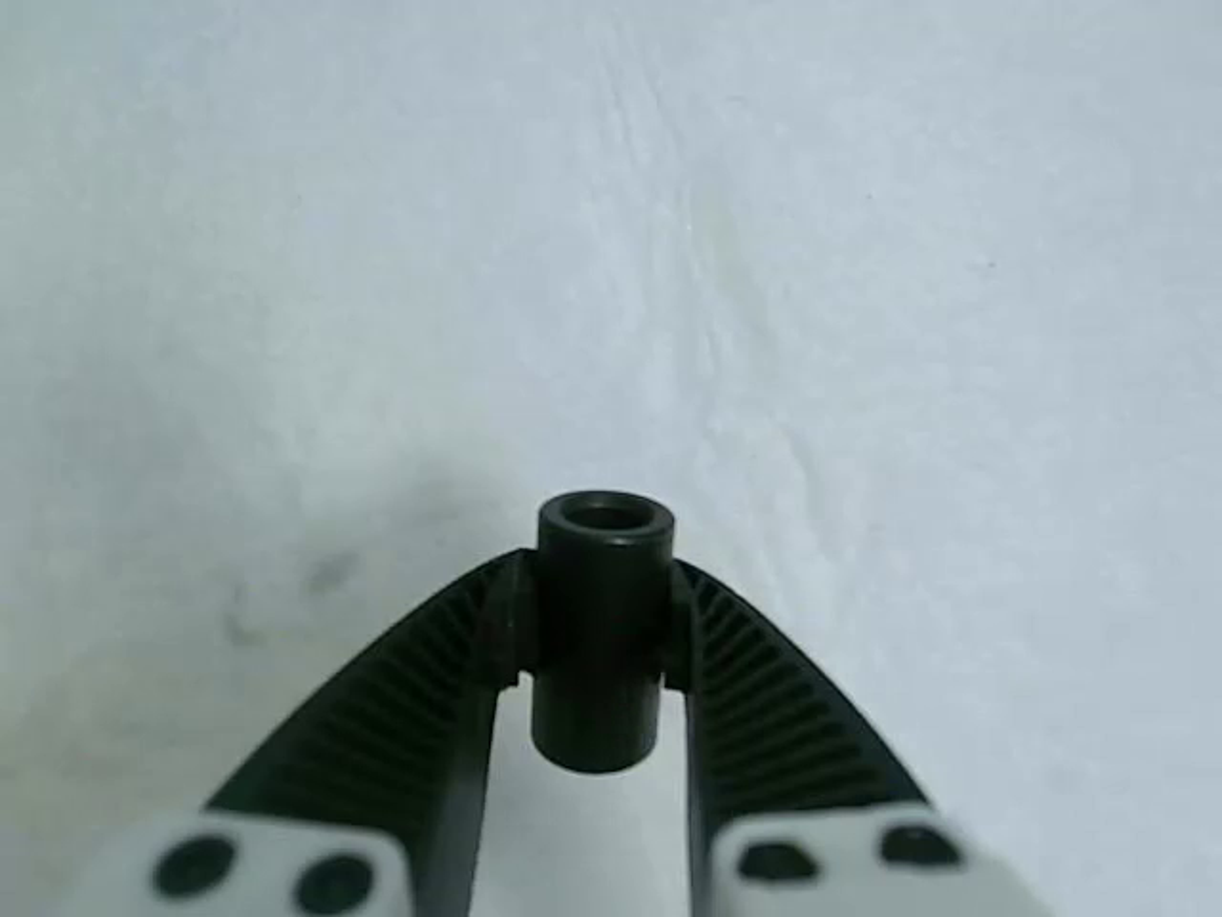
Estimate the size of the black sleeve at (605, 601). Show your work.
True size ≈ 4.3 cm
Endpoints: (601, 773), (608, 492)
Apparent size = √((608 − 601)² + (773 − 492)²) = 281 px
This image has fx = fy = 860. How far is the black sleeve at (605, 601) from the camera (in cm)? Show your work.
Depth = focal length × true size ÷ apparent size = 860 × 4.3 ÷ 281 = 13.2 cm
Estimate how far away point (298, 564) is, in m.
0.182
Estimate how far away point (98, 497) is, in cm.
18.8
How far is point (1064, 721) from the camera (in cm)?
16.6
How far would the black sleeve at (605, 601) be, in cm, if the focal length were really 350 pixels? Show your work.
Depth = focal length × true size ÷ apparent size = 350 × 4.3 ÷ 281 = 5.4 cm
